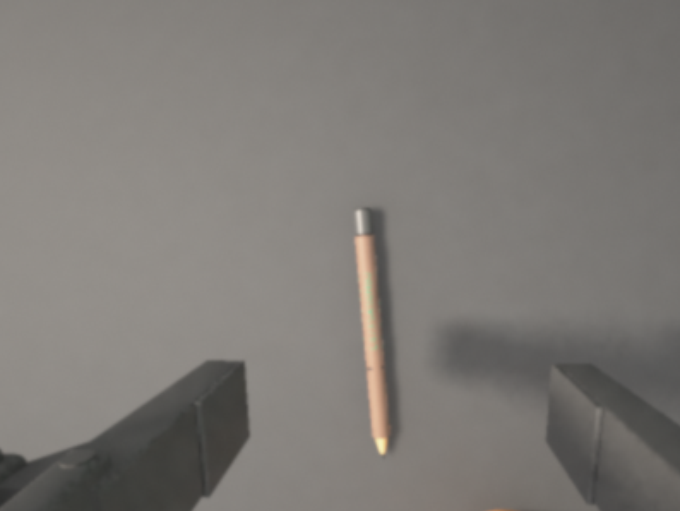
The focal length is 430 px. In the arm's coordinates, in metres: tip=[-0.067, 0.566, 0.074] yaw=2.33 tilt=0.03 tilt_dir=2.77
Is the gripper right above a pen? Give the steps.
Pen: pixel (372, 324)
Where the gripper would land: (391, 331)
Offset right in the image ~ -0.009 m
Offset up in the image ~ 0.005 m
Image right, in the arm's axes = (cos(yaw), sin(yaw)) = (cos(2.33), sin(2.33)) = (-0.688, 0.725)
Image up, in the arm's axes = (-sin(yaw), cos(yaw)) = (-0.725, -0.688)
Move = offset right * image right + offset up * image up = -0.009 * (-0.688, 0.725) + 0.005 * (-0.725, -0.688) = (0.003, -0.010) m
New position = tip + move = (-0.067, 0.566) + (0.003, -0.010) = (-0.064, 0.556) m
Length of the move = sqrt(0.003**2 + (-0.010)**2) = 0.010 m
Lined up (within 0.02 m)? 0.010 < 0.02, so yes
